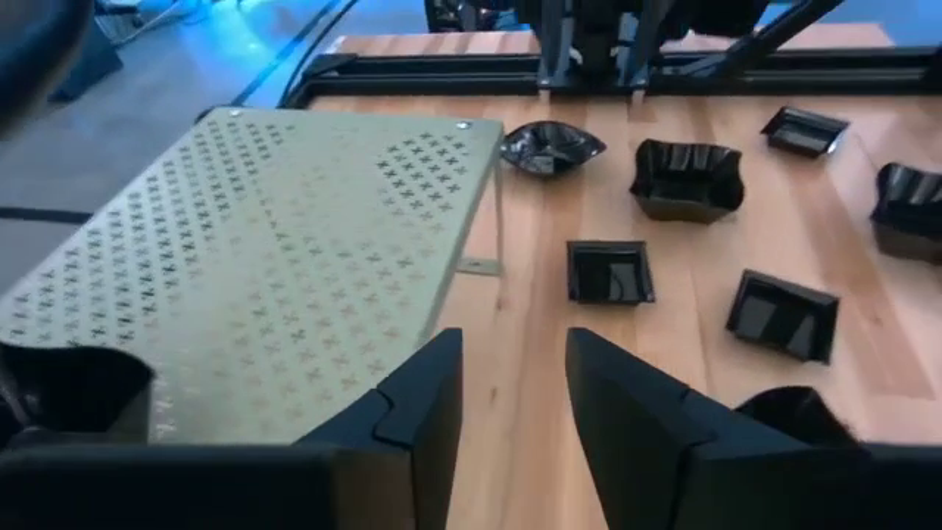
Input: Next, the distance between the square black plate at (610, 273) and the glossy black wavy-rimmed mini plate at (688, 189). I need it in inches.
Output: It's about 4.7 inches.
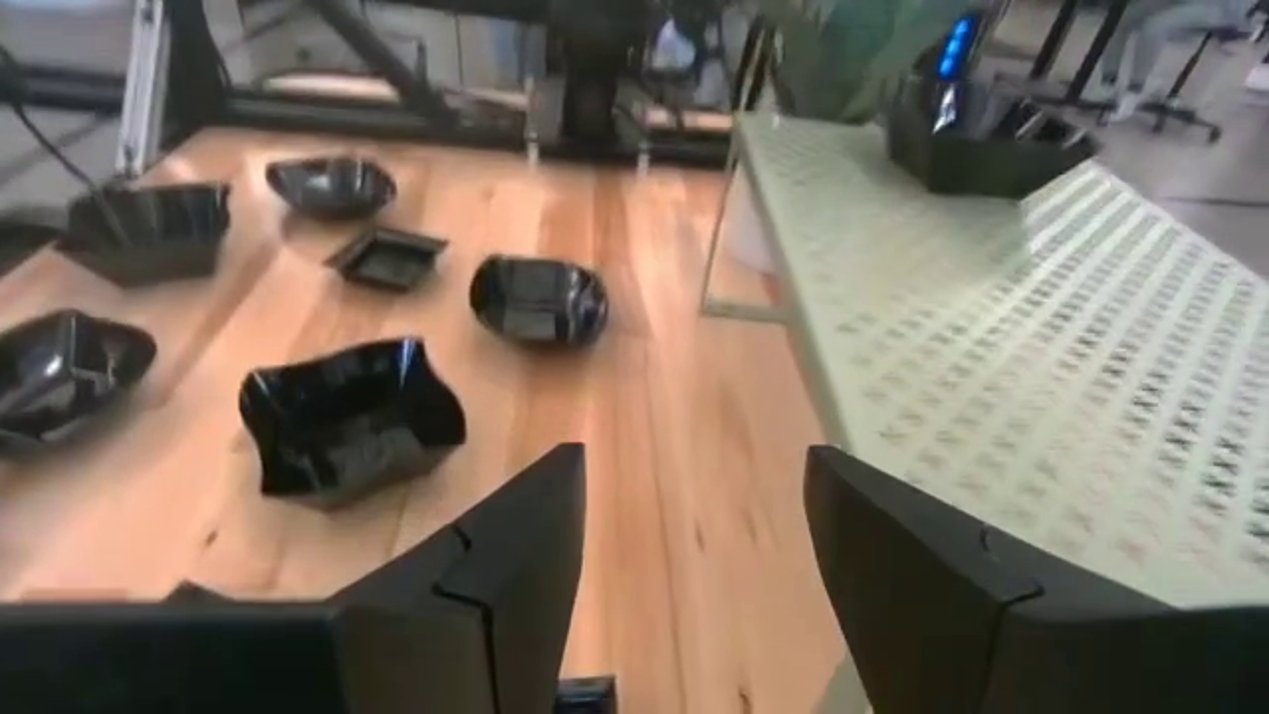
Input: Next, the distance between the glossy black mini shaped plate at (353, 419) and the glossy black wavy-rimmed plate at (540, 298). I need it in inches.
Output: It's about 5.3 inches.
